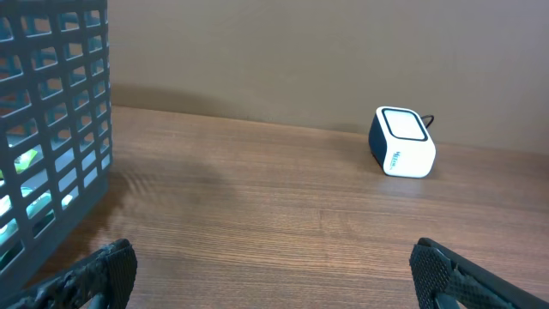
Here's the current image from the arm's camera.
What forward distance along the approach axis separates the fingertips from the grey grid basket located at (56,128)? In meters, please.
about 0.154m
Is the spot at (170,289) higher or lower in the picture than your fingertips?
lower
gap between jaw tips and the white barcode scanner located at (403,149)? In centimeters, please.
about 43.6cm
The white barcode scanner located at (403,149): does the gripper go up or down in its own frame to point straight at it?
down
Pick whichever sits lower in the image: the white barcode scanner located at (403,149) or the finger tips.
the finger tips
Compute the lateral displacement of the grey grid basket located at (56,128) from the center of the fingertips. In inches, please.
left 7.5in
